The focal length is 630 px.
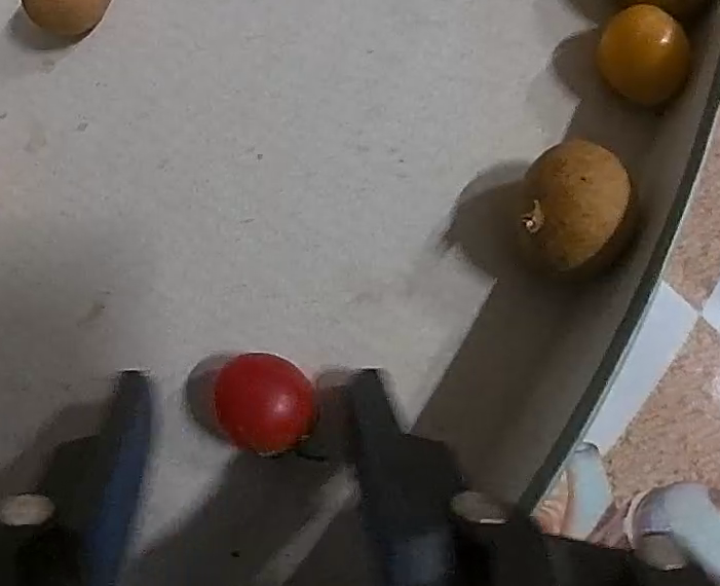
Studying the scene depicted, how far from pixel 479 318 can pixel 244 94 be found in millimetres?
75

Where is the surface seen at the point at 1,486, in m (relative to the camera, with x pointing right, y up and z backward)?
(-0.087, -0.051, -0.135)

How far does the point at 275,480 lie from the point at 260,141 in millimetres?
77

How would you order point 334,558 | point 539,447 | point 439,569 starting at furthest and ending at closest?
point 334,558
point 539,447
point 439,569

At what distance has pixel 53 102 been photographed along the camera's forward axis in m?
0.146

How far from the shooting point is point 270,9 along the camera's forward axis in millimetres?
146

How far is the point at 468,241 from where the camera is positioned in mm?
137

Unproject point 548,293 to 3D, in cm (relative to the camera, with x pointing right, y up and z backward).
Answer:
(4.1, -0.1, -13.4)

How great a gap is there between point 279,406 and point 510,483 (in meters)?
0.046

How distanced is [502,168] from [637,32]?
44 millimetres

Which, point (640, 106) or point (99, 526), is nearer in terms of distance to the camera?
point (99, 526)

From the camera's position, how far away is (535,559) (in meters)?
0.069

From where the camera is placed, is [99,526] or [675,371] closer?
[99,526]

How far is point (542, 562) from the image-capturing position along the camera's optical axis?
68mm

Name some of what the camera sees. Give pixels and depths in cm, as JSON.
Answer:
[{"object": "white shallow box", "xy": [705, 63], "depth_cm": 11.4}, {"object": "red tomato", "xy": [266, 402], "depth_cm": 11.6}]

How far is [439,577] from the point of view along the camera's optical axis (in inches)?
2.77

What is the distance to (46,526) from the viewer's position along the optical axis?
0.070 meters

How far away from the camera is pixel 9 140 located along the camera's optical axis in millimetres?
146
